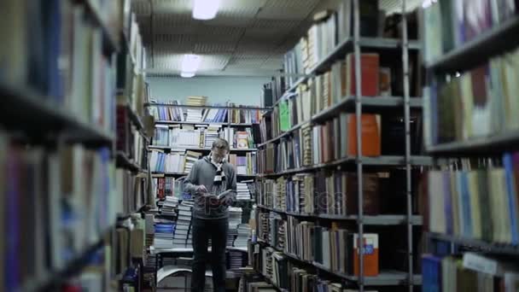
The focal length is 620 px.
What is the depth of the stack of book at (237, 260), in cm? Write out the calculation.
Edge pixels: (227, 256), (246, 256)
Actual size ≈ 24.8 cm
Size in the image = 246 − 227 = 19 px
Distance = focal length × actual size ÷ size in the image = 620 × 24.8 ÷ 19 = 809.3 cm
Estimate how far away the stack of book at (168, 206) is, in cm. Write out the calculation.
Edge pixels: (168, 195), (168, 217)
Actual size ≈ 29.3 cm
Size in the image = 217 − 195 = 22 px
Distance = focal length × actual size ÷ size in the image = 620 × 29.3 ÷ 22 = 825.7 cm
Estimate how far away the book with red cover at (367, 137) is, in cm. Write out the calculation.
Edge pixels: (364, 113), (364, 156)
Actual size ≈ 25.7 cm
Size in the image = 156 − 113 = 43 px
Distance = focal length × actual size ÷ size in the image = 620 × 25.7 ÷ 43 = 370.6 cm
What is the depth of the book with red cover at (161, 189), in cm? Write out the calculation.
Edge pixels: (161, 176), (161, 199)
Actual size ≈ 31.4 cm
Size in the image = 199 − 176 = 23 px
Distance = focal length × actual size ÷ size in the image = 620 × 31.4 ÷ 23 = 846.4 cm
